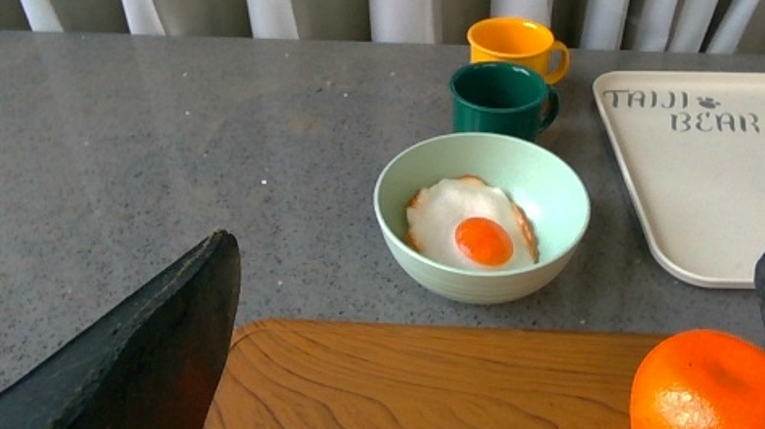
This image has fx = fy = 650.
Input: To reach the pale green bowl at [541, 183], which vertical direction in the picture must the wooden board at [326, 407] travel? Return JSON.
Output: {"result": "up"}
Input: Horizontal position check: is the wooden board at [326, 407] right or left of the pale green bowl at [541, 183] in the image? Return JSON.
Output: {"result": "left"}
Input: The fried egg is where the wooden board at [326, 407] has to end up. Which way does it move, left or right? Return JSON.
Output: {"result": "right"}
Input: In comparison to the orange at [717, 420], how is the fried egg placed relative to the camera: closer or farther? Return JSON.
Output: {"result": "farther"}
Input: Which direction, right or left, would a robot push the fried egg to get it to the orange at [717, 420]? Return JSON.
Output: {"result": "right"}
